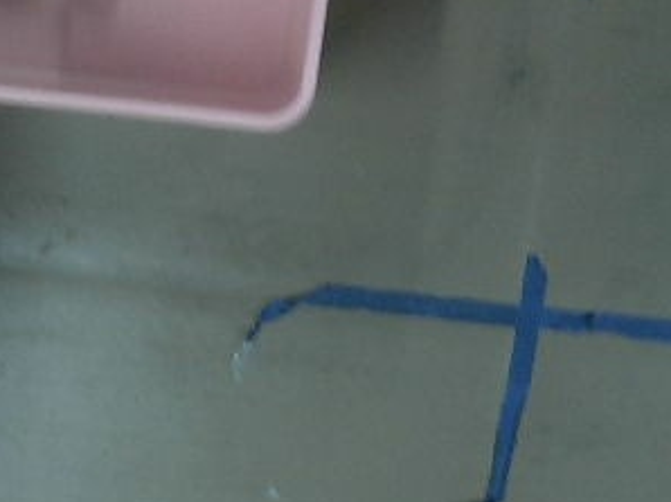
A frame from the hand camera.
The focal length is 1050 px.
how far away is the spot at (x=516, y=248) from the camera in this shot The range from the camera to the spot at (x=516, y=248) is 45.2 cm.
how far away is the spot at (x=291, y=372) from the spot at (x=395, y=365) The 3D distance between the spot at (x=395, y=365) and the spot at (x=291, y=372) comes to 4.5 cm.
the depth at the spot at (x=93, y=203)? The range from the camera to the spot at (x=93, y=203) is 43.9 cm.
How far is the spot at (x=93, y=203) from the spot at (x=516, y=248)? Measured in 3D, the distance from the spot at (x=93, y=203) to the spot at (x=516, y=248) is 18.0 cm.
How far into the scene is the spot at (x=291, y=372), counting from the camera? The z-distance from the camera to the spot at (x=291, y=372) is 45.3 cm.
From this vantage point, how far off is the spot at (x=579, y=196)? From where the picture was taken, the spot at (x=579, y=196) is about 45.1 cm away.
